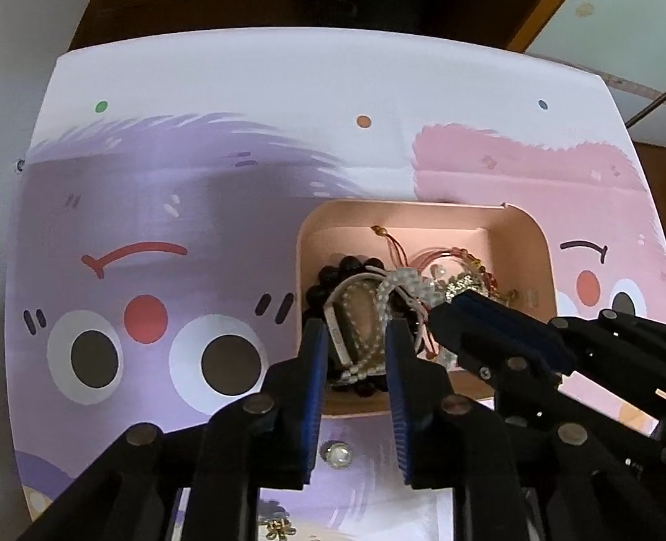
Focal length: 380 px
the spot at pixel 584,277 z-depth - 30 centimeters
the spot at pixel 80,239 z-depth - 24 centimeters
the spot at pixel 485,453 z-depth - 7 centimeters
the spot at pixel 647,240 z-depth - 33 centimeters
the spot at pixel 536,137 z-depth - 33 centimeters
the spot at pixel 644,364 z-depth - 10 centimeters
